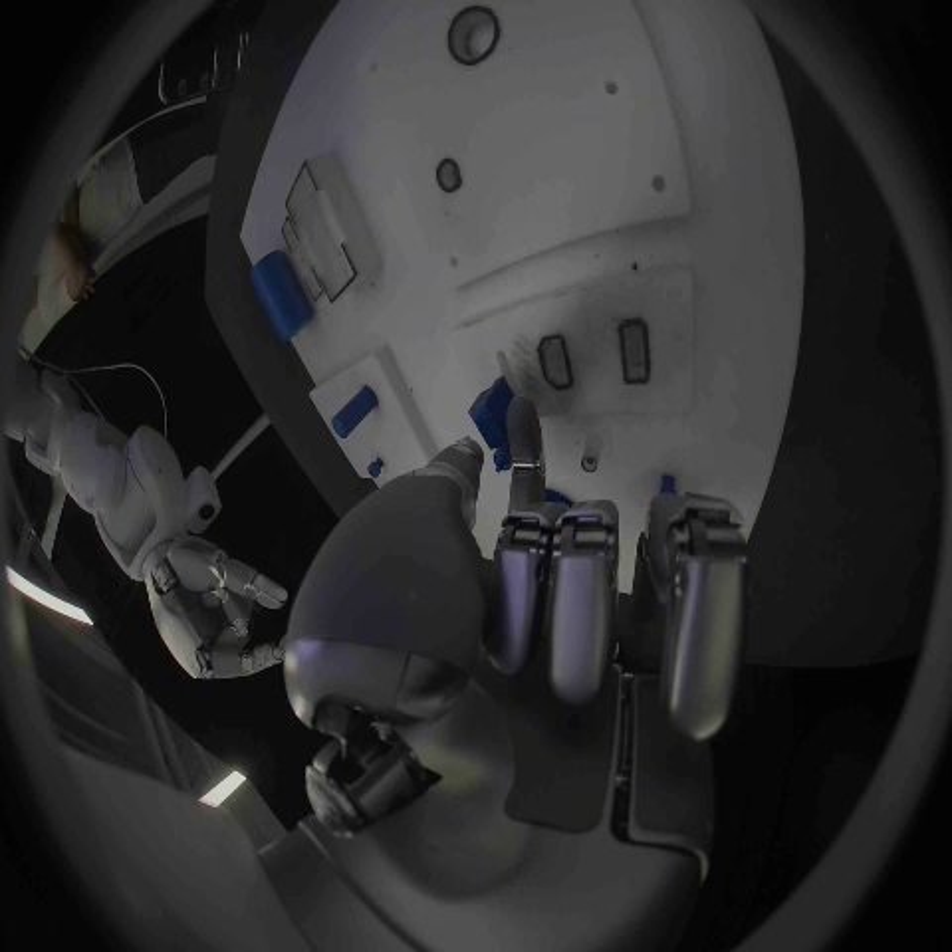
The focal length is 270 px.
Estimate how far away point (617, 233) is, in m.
0.082
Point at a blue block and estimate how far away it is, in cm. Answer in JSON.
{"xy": [276, 286], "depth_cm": 16.1}
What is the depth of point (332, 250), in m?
0.128
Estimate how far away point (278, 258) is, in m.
0.156
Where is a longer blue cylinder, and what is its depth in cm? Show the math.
Position in the image: (365, 401)
Edges: (336, 431), (374, 390)
Apparent size = sqrt((374 - 336)^2 + (431 - 390)^2) = 56 px
Actual size: about 3.9 cm
Distance from the camera = focal length * actual size / apparent size = 270 * 3.9 / 56 = 18.8 cm
